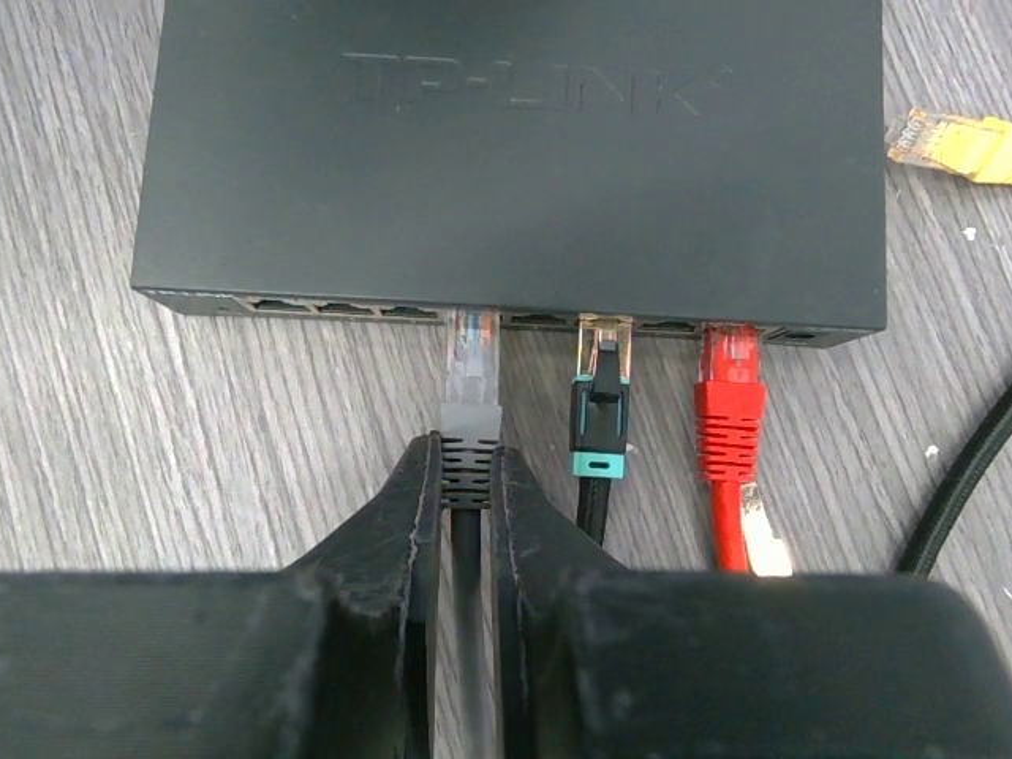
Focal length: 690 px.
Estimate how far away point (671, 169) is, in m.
0.143
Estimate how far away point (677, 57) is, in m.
0.146
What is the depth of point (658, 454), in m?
0.163
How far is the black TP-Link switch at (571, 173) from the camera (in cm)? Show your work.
Actual size ≈ 15.5 cm
Endpoints: (143, 173), (884, 173)
Apparent size = 884 − 143 = 741 px
Distance from the camera = focal length × actual size ÷ apparent size = 690 × 15.5 ÷ 741 = 14.4 cm
